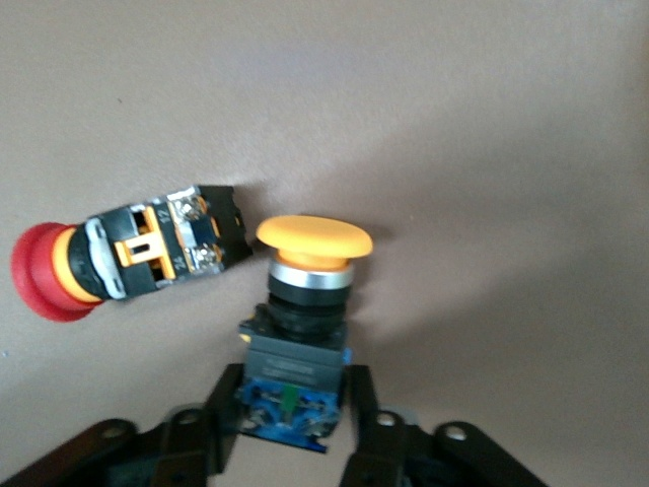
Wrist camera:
The z-distance from the camera to the surface at (526,421) is 0.153 m.
Measured from the camera, the orange-yellow mushroom-capped push-button located at (309,303) is 0.124 m away.
The camera is separated from the surface at (410,145) by 0.145 m.
The Euclidean distance from the surface at (410,145) to the orange-yellow mushroom-capped push-button located at (309,303) measures 0.069 m.
